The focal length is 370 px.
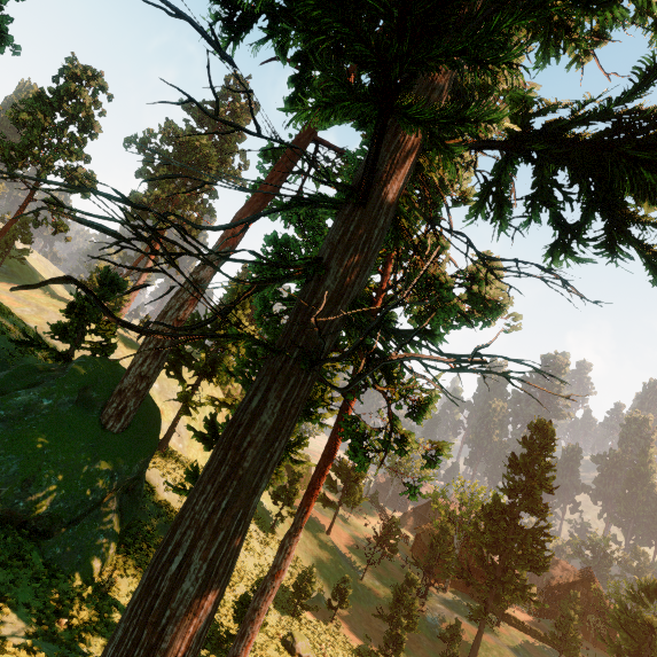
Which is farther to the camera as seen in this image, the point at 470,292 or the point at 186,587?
the point at 470,292

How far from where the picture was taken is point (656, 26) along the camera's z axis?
32.5 feet

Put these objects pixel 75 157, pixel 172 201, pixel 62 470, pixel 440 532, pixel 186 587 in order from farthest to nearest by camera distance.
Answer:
pixel 172 201
pixel 440 532
pixel 75 157
pixel 62 470
pixel 186 587

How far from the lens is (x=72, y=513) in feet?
49.8

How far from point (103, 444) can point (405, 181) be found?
58.9ft

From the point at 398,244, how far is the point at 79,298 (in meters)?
19.1

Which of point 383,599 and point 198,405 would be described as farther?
point 383,599

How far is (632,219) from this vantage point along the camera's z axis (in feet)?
35.7

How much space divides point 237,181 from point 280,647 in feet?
184

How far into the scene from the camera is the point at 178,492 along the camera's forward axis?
60.2 ft

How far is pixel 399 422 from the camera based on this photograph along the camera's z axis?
12687mm

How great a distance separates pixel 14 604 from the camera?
1152 cm

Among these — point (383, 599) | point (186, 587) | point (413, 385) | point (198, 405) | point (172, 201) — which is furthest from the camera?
point (172, 201)

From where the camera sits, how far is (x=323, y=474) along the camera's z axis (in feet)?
51.3

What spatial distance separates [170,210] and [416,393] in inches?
1845

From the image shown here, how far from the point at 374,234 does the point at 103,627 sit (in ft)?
55.7

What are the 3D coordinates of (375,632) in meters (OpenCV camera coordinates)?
(4.12, 26.68, 32.15)

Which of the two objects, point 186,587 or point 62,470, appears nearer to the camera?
point 186,587

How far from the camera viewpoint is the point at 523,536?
1345 inches

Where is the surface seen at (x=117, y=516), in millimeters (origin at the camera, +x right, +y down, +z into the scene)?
(-10067, 8956, 17231)

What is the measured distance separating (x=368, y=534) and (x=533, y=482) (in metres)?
30.2

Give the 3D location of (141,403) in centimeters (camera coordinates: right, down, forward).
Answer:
(-1011, 402, 1961)

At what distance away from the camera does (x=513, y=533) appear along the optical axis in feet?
121
